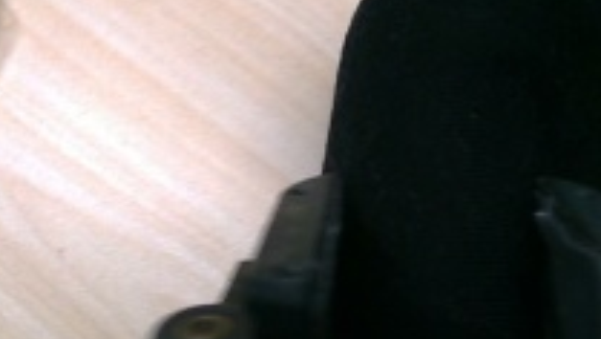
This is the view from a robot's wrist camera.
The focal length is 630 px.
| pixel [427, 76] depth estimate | 95 mm |
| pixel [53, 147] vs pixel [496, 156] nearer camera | Pixel [496, 156] |
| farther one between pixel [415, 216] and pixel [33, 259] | Pixel [33, 259] |
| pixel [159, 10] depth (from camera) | 160 mm |
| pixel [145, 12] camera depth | 161 mm |
